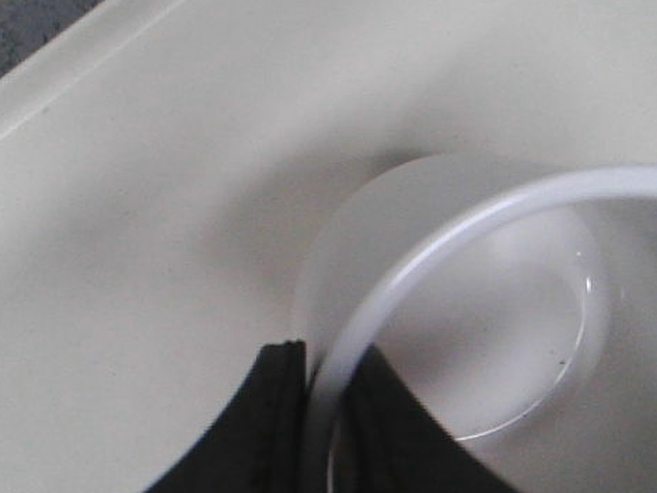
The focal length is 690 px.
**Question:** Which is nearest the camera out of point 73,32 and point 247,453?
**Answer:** point 247,453

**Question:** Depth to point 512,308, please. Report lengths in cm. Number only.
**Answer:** 18.4

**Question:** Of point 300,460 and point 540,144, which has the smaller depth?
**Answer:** point 300,460

